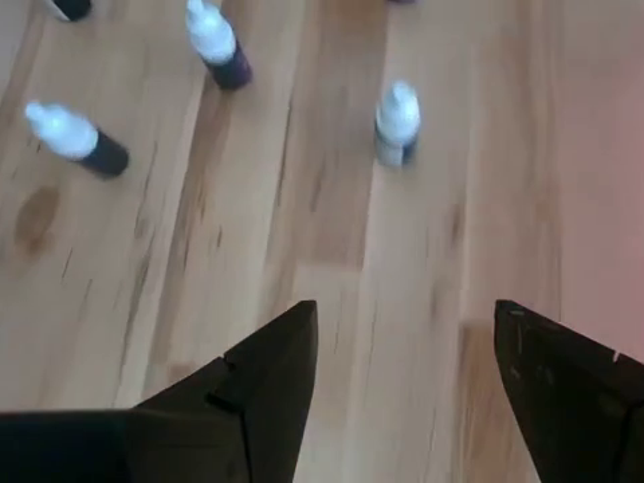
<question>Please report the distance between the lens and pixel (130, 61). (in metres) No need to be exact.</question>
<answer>0.23 m</answer>
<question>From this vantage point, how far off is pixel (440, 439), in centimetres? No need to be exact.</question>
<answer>17 cm</answer>
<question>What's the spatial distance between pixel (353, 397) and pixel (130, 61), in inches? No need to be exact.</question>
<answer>8 in</answer>
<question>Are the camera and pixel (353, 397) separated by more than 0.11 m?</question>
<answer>yes</answer>
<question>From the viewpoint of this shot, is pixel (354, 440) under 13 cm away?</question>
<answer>no</answer>
